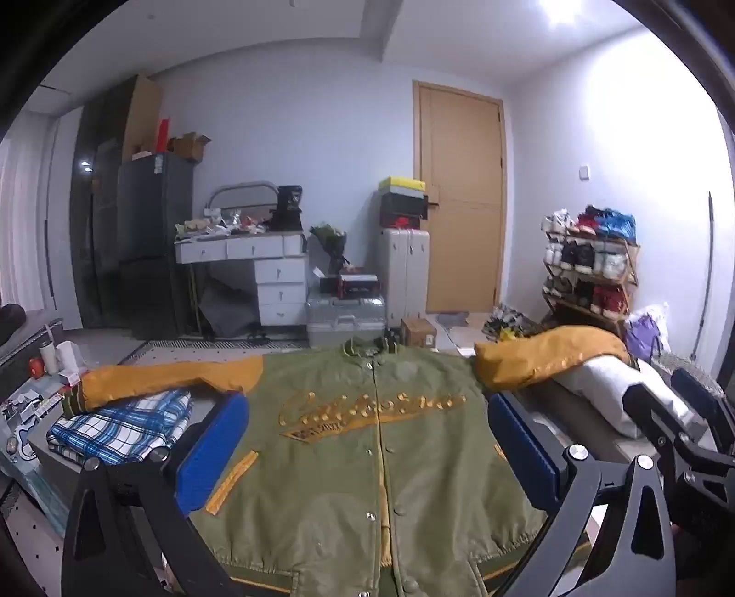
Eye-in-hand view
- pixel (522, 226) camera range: 2033mm.
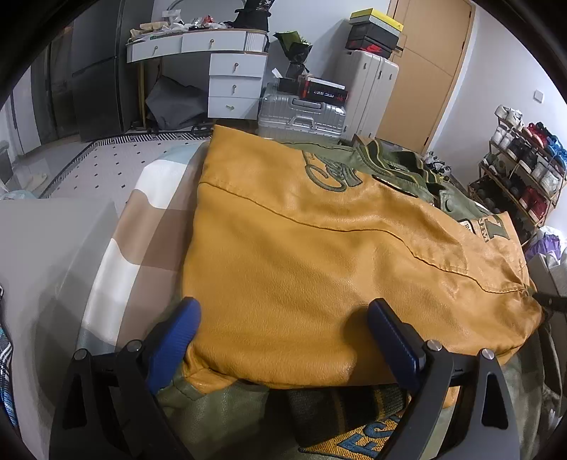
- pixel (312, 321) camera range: 109mm.
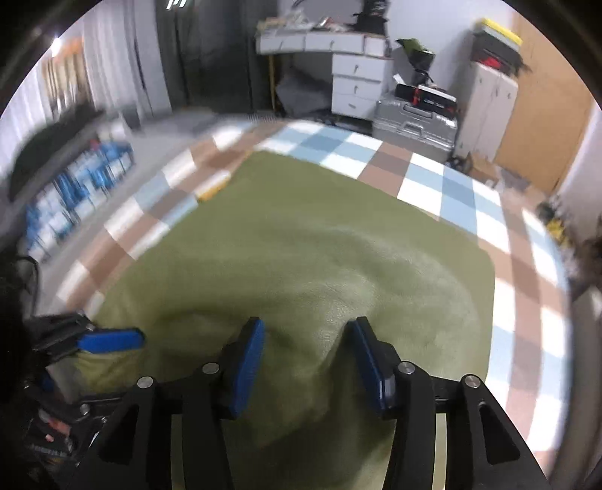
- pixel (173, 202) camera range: 285mm.
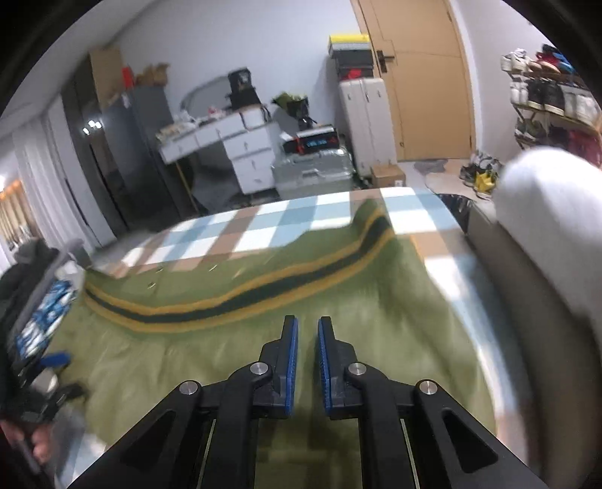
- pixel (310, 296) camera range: 188mm.
